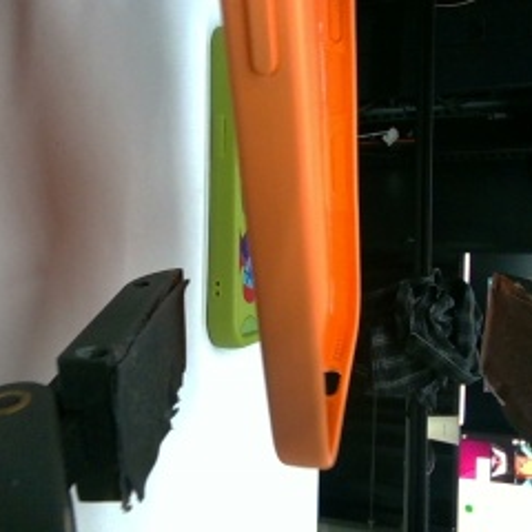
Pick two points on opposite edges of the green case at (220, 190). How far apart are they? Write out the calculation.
Actual size: about 12.8 cm
Opposite edges: (210, 63), (234, 346)
Size in the image = sqrt((234 - 210)^2 + (346 - 63)^2) = 284 px
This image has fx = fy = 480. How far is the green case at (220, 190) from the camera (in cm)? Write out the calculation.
Distance from the camera = focal length * actual size / size in the image = 480 * 12.8 / 284 = 21.6 cm
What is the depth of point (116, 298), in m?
0.081
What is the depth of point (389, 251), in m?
1.425
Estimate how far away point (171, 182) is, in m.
0.186
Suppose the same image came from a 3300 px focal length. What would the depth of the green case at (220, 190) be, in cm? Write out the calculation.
Distance from the camera = focal length * actual size / size in the image = 3300 * 12.8 / 284 = 148.7 cm
